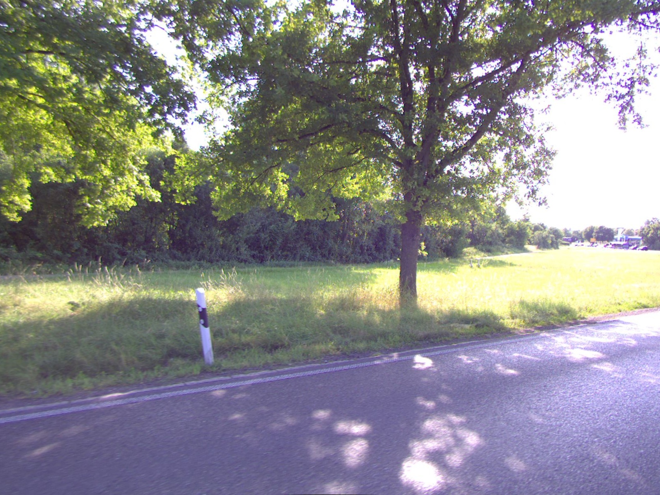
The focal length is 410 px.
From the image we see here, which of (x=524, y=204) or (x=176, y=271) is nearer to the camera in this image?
(x=524, y=204)

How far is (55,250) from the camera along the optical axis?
2186 centimetres

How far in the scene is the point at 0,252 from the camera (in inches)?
808

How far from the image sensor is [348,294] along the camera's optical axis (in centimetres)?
1098

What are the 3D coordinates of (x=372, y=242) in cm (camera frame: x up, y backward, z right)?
(55, -4348, 454)

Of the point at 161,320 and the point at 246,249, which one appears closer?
the point at 161,320

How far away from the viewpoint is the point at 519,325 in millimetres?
8542

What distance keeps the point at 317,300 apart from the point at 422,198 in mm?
4564

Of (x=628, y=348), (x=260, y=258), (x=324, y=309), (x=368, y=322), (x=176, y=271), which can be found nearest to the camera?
(x=628, y=348)

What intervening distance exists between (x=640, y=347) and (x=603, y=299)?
7127 mm

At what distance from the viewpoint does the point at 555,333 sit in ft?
25.2

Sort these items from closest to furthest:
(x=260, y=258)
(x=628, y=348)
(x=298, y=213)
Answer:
1. (x=628, y=348)
2. (x=298, y=213)
3. (x=260, y=258)

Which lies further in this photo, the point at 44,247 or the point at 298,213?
the point at 44,247

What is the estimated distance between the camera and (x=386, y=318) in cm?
840

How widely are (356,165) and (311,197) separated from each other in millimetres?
2240

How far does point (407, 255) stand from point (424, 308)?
3.26 meters

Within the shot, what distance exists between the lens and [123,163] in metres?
10.6

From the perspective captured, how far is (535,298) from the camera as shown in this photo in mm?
11563

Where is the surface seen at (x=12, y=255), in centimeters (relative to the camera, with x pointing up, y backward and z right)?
(-41, -2044, -1595)

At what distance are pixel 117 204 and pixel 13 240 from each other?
15541 mm

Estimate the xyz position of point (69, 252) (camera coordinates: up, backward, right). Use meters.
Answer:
(-0.28, -23.09, -14.75)

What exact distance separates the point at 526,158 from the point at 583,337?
323 inches

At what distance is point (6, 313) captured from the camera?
816 centimetres
